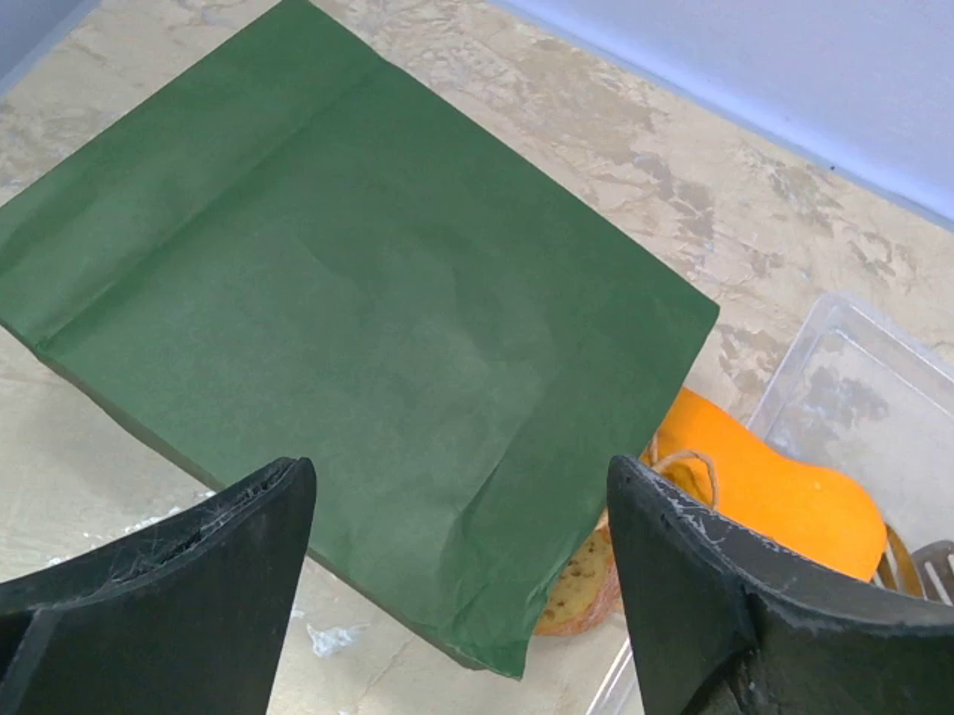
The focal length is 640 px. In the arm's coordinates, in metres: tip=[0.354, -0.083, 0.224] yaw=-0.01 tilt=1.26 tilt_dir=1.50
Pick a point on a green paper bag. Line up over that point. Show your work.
Green paper bag: at (307, 279)
Spot straight below the gripper: (412, 534)
Gap right in the image ≈ -0.049 m
Gap up in the image ≈ 0.102 m
Image right, in the arm's axes = (cos(yaw), sin(yaw)) = (cos(-0.01), sin(-0.01)) = (1.000, -0.010)
Image up, in the arm's axes = (-sin(yaw), cos(yaw)) = (0.010, 1.000)
Move = gap right × image right + gap up × image up = -0.049 × (1.000, -0.010) + 0.102 × (0.010, 1.000) = (-0.048, 0.102) m
New position = tip + move = (0.354, -0.083) + (-0.048, 0.102) = (0.306, 0.019) m
Distance to move = √((-0.048)² + 0.102²) = 0.113 m
Lined up before moving (within 0.02 m)? 0.113 ≥ 0.02, so no
